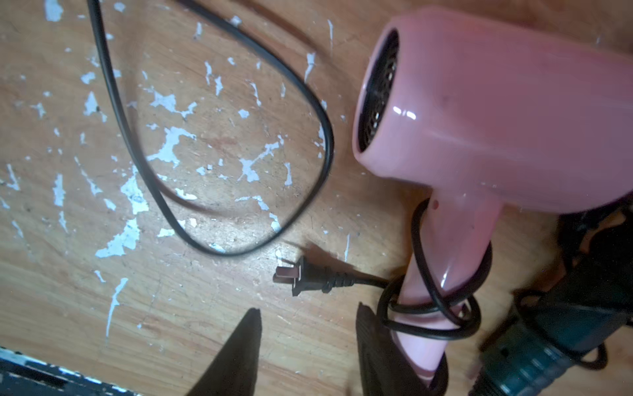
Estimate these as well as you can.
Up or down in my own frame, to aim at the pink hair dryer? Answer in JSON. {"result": "up"}
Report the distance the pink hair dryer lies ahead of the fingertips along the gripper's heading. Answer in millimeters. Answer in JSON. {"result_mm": 27}
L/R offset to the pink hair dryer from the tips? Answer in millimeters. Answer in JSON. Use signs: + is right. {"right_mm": 70}
